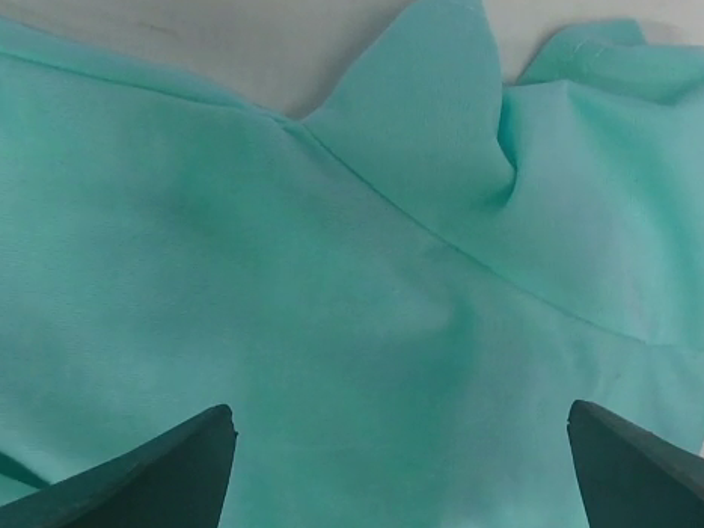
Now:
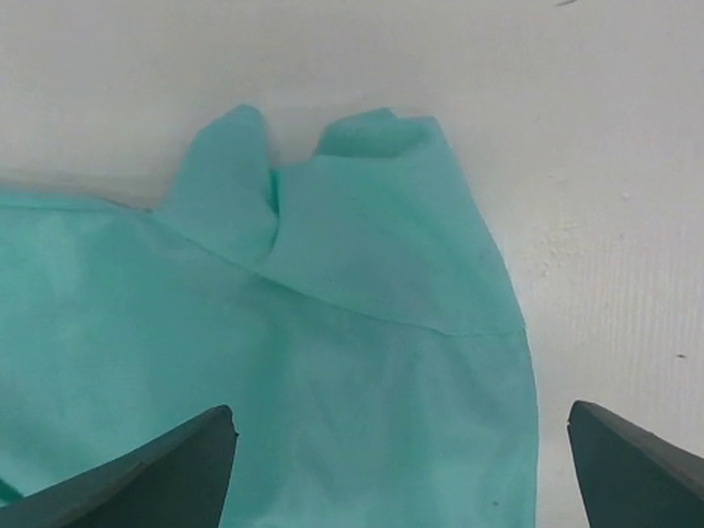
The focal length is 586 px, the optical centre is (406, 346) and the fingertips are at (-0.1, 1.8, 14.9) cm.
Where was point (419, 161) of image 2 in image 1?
[694, 115]
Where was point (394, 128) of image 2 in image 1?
[664, 58]
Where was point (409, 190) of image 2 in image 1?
[668, 155]
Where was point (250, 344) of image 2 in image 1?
[427, 334]
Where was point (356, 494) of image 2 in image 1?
out of view
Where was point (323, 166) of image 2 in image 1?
[571, 99]
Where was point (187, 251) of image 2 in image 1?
[348, 186]
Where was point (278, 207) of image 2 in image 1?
[513, 153]
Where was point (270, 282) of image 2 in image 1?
[460, 253]
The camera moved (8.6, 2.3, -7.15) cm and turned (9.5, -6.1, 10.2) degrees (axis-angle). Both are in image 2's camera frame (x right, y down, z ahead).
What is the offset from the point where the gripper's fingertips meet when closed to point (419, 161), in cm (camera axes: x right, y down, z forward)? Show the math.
Same point in image 1: (694, 115)
Lens distortion: small
Corrected for the turn = (694, 115) rotated by (-9.5, 6.1, -10.2) degrees = (718, 160)
Disparity in x = 718 - 419 = 299 px
Pixels from centre = 718 - 406 = 312 px
Depth = (focal length * move right - pixels from centre * move ahead) / disparity = (586 * 8.6 - 312 * (-7.15)) / 299 = (5039.6 - (-2230.8)) / 299 = 7270.4 / 299 = 24.3 cm
Right of the camera = (x - centre x) * depth / focal length = (419 - 406) * 24.3 / 586 = 0.5 cm
Down from the camera = (y - centre y) * depth / focal length = (161 - 346) * 24.3 / 586 = -7.7 cm
Offset = (right, down, depth) - fingertips = (0.5, -7.7, 24.3) - (-0.1, 1.8, 14.9) = (0.6, -9.5, 9.4) cm
If I closed now, would that point be between the fingertips? no
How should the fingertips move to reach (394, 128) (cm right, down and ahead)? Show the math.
Same point in image 1: (664, 58)
Lens distortion: small
Corrected for the turn = (664, 58) rotated by (-9.5, 6.1, -10.2) degrees = (674, 115)
Disparity in x = 674 - 394 = 280 px
Pixels from centre = 674 - 406 = 268 px
Depth = (focal length * move right - pixels from centre * move ahead) / disparity = (586 * 8.6 - 268 * (-7.15)) / 280 = (5039.6 - (-1916.2)) / 280 = 6955.8 / 280 = 24.8 cm
Right of the camera = (x - centre x) * depth / focal length = (394 - 406) * 24.8 / 586 = -0.5 cm
Down from the camera = (y - centre y) * depth / focal length = (128 - 346) * 24.8 / 586 = -9.2 cm
Offset = (right, down, depth) - fingertips = (-0.5, -9.2, 24.8) - (-0.1, 1.8, 14.9) = (-0.4, -11.0, 9.9) cm
If I closed now, would that point be between the fingertips? no
